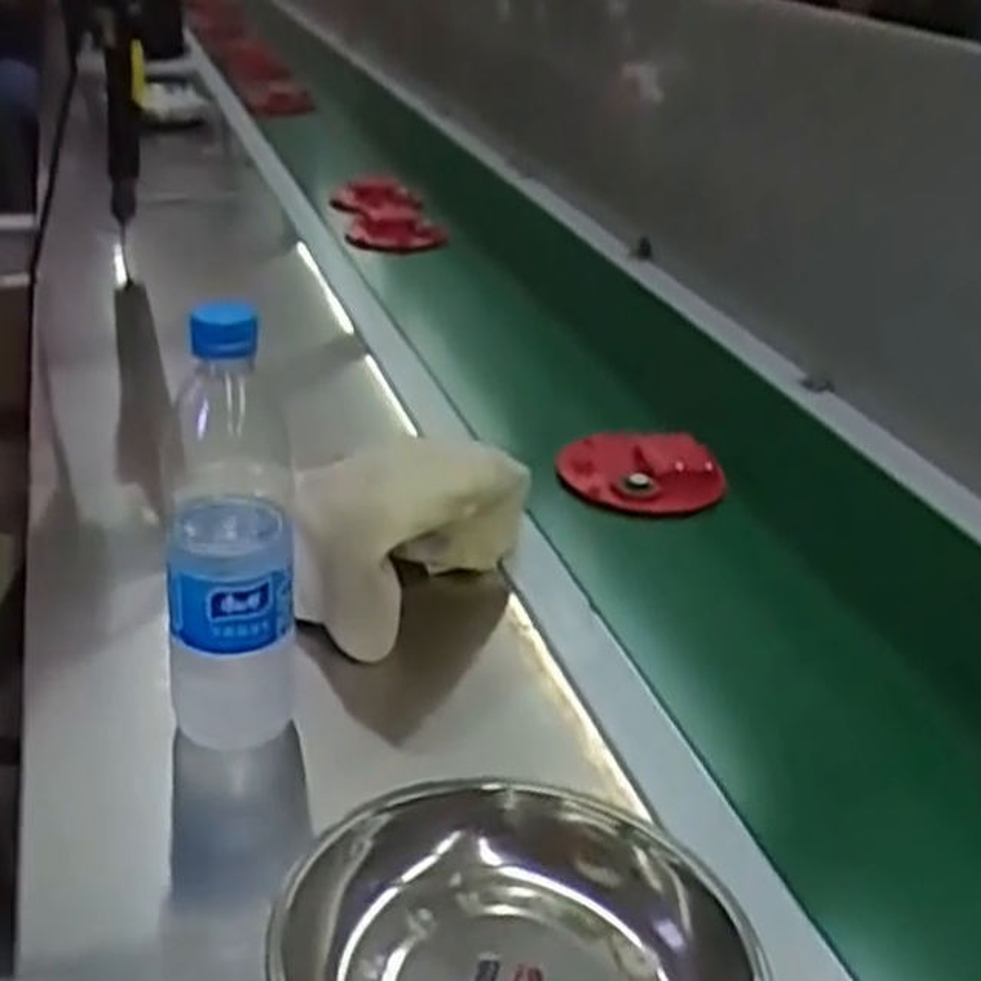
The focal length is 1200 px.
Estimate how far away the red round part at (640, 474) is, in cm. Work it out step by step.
Opposite edges: (556, 477), (726, 477)
Real size ≈ 12.5 cm
Apparent size = 726 − 556 = 170 px
Depth = focal length × real size / apparent size = 1200 × 12.5 / 170 = 88.2 cm
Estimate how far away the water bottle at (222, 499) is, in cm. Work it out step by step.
Opposite edges: (230, 300), (227, 752)
Real size ≈ 21.3 cm
Apparent size = √((230 − 227)² + (752 − 300)²) = 452 px
Depth = focal length × real size / apparent size = 1200 × 21.3 / 452 = 56.5 cm
